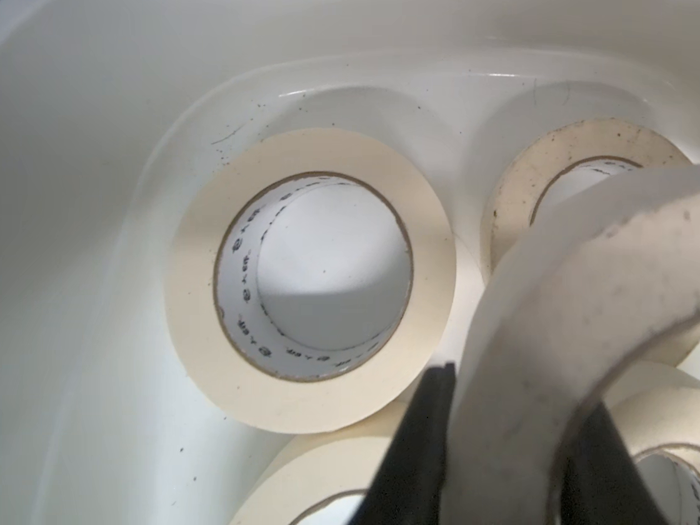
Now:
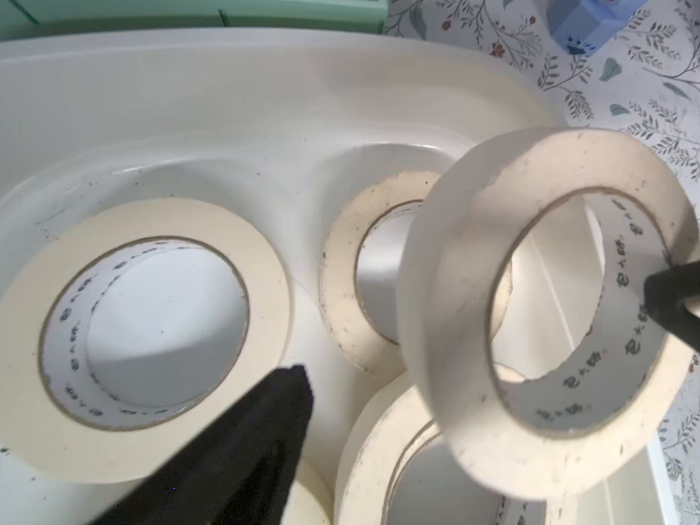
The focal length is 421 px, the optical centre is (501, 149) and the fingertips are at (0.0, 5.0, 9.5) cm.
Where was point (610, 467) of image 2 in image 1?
out of view
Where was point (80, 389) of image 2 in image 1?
[251, 323]
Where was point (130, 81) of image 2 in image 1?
out of view
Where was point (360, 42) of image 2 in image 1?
out of view
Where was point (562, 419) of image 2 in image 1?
out of view
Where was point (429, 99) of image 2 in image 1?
[635, 26]
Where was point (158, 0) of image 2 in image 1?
out of view
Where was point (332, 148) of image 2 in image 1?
[504, 82]
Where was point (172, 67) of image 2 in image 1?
out of view
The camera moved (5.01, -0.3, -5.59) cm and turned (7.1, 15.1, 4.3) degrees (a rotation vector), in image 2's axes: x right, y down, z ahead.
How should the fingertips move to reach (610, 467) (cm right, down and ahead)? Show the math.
Same point in image 1: out of view, so can't triangulate
Depth by eye ≈ 14.6 cm
Right of the camera ≈ 3.8 cm
Down from the camera ≈ 10.3 cm
From the fingertips = (right, down, depth) - fingertips = (3.8, 10.3, 14.6) - (0.0, 5.0, 9.5) = (3.8, 5.3, 5.1) cm
Is that point where the fingertips would close? no
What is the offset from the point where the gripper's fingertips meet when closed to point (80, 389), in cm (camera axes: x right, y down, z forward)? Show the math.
Same point in image 1: (251, 323)
Lens distortion: small
Corrected for the turn = (251, 323) rotated by (-7.1, -15.1, -4.3) degrees = (61, 470)
Parallax in y = 470 - 389 = 81 px
Pixels from centre = 470 - 149 = 321 px
Depth = (focal length × move down - pixels from centre × move ahead) / parallax = (421 × (-0.3) - 321 × (-5.59)) / 81 = (-126.3 - (-1794.39)) / 81 = 1668.09 / 81 = 20.6 cm
Right of the camera ≈ -20.7 cm
Down from the camera ≈ 11.1 cm
From the fingertips = (right, down, depth) - fingertips = (-20.7, 11.1, 20.6) - (0.0, 5.0, 9.5) = (-20.7, 6.1, 11.1) cm
Is that point where the fingertips would close? no
